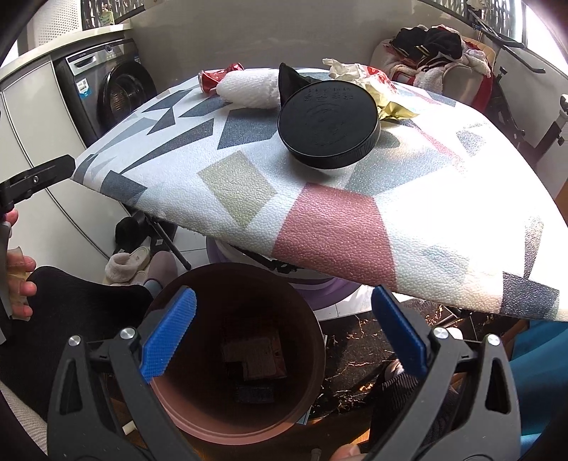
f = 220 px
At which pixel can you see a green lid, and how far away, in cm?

Can't see any green lid

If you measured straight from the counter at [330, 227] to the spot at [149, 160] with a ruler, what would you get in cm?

23.2 cm

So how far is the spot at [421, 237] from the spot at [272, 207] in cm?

11.1 cm

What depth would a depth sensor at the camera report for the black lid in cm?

16.6 cm

